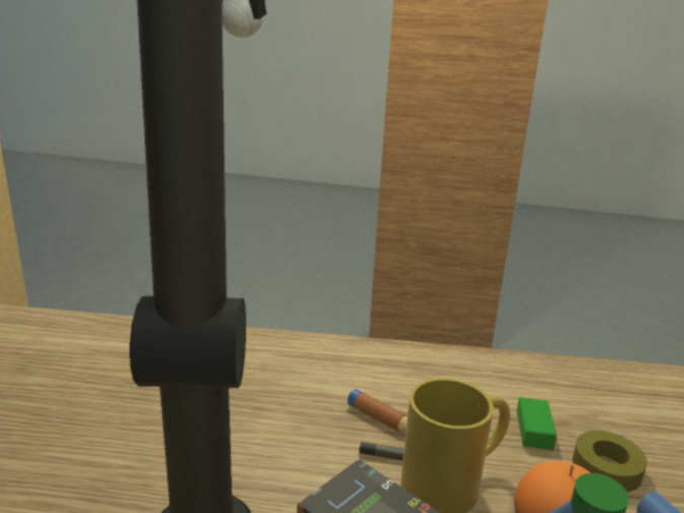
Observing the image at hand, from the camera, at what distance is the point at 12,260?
1757mm

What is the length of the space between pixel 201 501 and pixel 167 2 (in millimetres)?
306

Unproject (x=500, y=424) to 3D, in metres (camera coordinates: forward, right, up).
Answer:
(0.542, 0.141, -0.150)

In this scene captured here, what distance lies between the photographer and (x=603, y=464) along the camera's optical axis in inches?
21.28

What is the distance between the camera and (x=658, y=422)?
0.630m

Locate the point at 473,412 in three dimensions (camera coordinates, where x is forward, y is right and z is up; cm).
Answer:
(52.4, 11.4, -13.5)

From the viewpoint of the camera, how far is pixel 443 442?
47.4 centimetres

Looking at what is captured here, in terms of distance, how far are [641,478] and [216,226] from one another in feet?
1.459

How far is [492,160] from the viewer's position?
1775 mm

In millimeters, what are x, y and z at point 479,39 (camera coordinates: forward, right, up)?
(1654, 375, 590)

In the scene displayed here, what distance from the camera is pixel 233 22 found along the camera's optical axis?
1.819 ft

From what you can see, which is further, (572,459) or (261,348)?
(261,348)

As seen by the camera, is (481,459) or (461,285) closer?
(481,459)

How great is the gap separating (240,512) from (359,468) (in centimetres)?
9.6

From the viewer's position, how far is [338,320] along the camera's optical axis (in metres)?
2.185

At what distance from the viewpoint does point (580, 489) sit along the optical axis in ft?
1.176

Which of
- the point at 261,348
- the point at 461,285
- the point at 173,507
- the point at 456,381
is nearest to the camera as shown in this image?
the point at 173,507

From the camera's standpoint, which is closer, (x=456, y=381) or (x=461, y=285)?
(x=456, y=381)

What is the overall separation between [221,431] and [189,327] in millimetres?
82

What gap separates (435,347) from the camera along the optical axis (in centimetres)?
75.0

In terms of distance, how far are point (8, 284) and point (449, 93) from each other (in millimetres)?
1363

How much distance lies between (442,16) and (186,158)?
148.6 cm

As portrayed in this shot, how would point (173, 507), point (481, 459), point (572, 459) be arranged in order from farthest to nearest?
point (572, 459) > point (481, 459) > point (173, 507)
